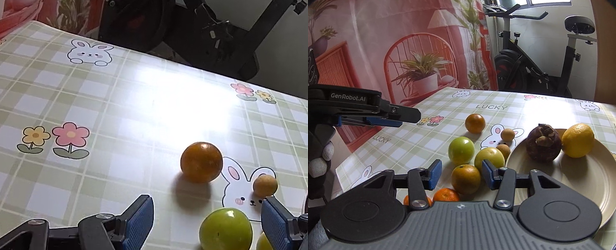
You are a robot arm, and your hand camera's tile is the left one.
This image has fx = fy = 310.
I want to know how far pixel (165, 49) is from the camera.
55.7in from the camera.

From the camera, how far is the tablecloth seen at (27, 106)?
Approximately 13.8in.

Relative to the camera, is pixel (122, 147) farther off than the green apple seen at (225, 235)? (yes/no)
Yes.

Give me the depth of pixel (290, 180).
I'd estimate 13.7in.

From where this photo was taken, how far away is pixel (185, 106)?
The depth is 16.6in.

